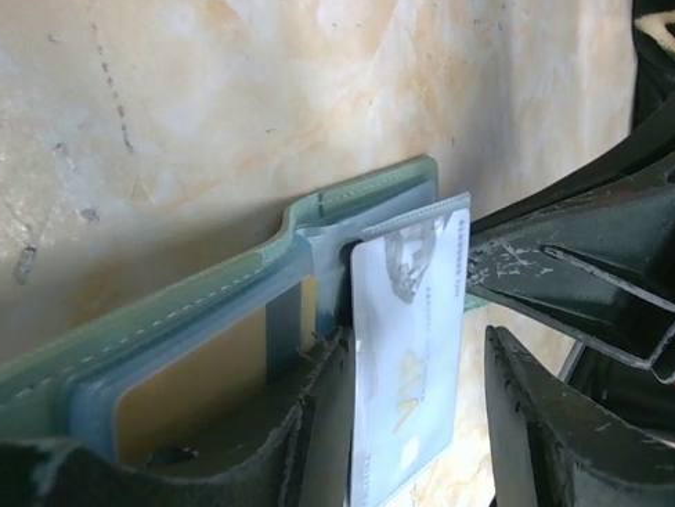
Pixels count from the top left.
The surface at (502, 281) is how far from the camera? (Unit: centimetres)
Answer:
19.0
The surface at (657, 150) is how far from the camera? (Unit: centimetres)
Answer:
17.8
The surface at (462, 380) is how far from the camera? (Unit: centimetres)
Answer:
23.9
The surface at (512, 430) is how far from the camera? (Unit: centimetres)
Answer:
9.4
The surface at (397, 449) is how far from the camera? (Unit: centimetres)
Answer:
17.8
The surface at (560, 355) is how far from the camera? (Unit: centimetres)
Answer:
34.6
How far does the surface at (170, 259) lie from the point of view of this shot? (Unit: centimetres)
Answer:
12.2
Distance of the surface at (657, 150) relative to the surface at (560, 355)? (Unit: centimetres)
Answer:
19.6
